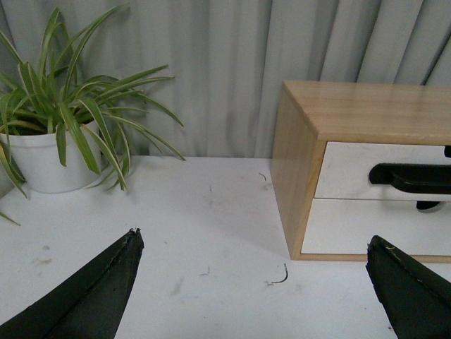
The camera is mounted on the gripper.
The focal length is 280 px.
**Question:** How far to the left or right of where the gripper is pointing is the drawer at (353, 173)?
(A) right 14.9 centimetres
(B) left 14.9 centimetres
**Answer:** A

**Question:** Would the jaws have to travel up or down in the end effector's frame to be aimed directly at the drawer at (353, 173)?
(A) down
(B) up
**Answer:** A

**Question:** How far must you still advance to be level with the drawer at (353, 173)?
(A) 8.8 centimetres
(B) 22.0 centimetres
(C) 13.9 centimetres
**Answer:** B

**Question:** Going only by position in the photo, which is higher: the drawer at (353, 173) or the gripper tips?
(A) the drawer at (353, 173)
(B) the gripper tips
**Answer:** A

